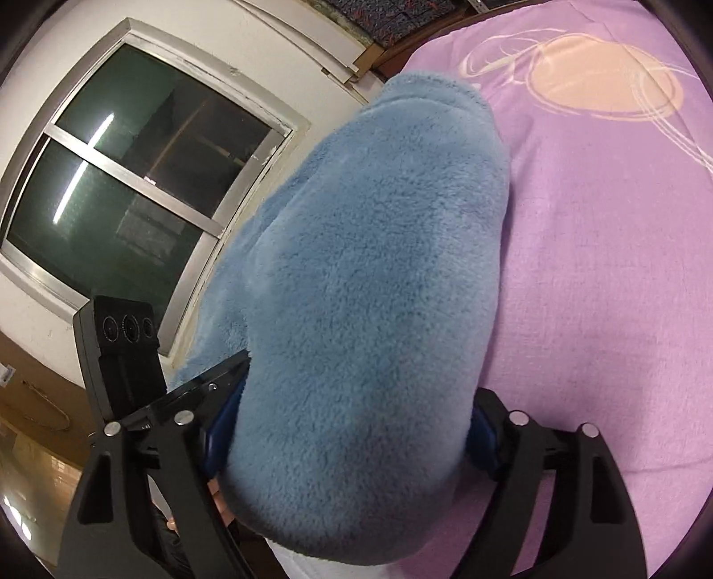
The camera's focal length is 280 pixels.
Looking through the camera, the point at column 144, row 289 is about 0.894 meters away.
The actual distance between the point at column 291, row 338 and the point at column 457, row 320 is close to 0.053 meters.
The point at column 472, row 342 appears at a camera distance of 0.079 meters.
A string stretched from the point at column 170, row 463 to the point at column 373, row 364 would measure 0.065 meters.
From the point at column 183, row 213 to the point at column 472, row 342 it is 1.143 meters.
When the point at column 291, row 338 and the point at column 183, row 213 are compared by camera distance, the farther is the point at column 183, row 213.
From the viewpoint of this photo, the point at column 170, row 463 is 0.050 meters away.
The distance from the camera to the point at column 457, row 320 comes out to 0.078 meters.
